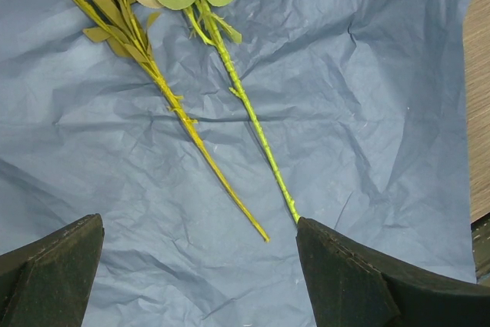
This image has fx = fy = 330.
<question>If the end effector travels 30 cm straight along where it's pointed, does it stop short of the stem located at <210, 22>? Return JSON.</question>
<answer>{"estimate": false}</answer>
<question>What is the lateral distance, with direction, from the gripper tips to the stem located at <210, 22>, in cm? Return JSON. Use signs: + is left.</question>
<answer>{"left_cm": -0.9}</answer>
